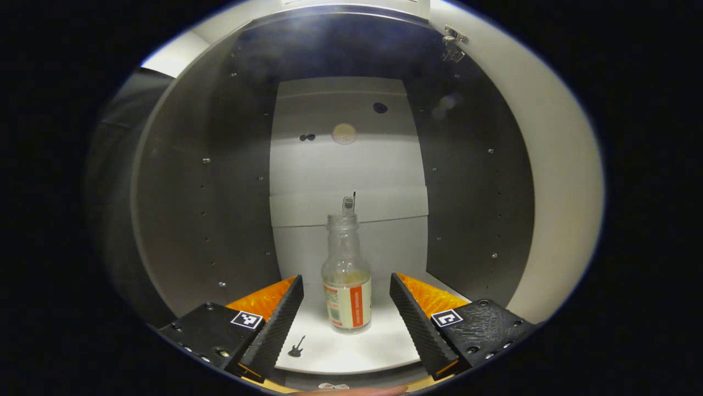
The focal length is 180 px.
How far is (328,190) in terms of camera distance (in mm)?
368

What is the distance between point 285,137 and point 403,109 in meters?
0.32

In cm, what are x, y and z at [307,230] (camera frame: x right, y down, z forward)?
(-9.3, 7.4, 35.9)

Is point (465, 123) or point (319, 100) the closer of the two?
point (465, 123)

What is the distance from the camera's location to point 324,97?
0.39 metres

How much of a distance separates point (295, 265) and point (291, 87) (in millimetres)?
532

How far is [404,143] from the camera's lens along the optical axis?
393mm

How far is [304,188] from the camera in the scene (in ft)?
1.19

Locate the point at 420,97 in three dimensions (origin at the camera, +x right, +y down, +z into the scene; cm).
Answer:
(16.7, -27.7, 32.6)

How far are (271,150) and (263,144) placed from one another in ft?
0.11

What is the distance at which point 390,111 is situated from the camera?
1.311 ft

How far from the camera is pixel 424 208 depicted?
0.38 metres

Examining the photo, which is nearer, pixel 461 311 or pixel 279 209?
pixel 461 311

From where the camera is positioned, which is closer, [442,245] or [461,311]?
[461,311]

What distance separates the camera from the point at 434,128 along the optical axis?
1.016 ft

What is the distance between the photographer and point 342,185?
14.62 inches

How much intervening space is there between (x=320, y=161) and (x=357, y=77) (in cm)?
31.6

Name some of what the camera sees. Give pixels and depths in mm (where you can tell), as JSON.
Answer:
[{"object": "hinge", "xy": [453, 44]}, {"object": "white back panel", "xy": [346, 165], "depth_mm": 377}, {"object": "clear glass bottle", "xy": [346, 275]}, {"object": "white cabinet floor", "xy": [379, 344]}]
